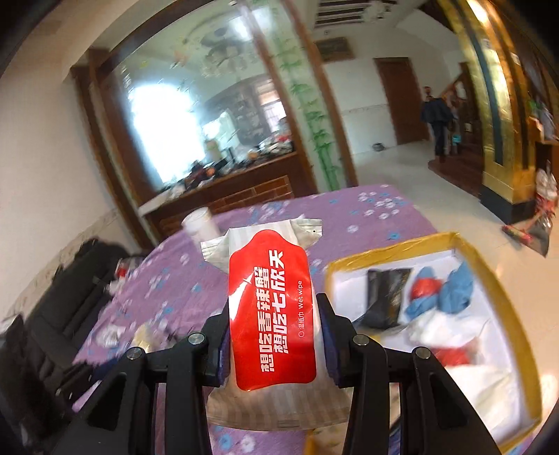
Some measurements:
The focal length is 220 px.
- depth check: pixel (385, 165) beyond pixel (131, 296)?
= Yes.
- is pixel (401, 92) more distant from the lens than pixel (317, 181)
= Yes.
- Is the distance from the camera to pixel (393, 204) greater than the distance to pixel (187, 142)?
= No.
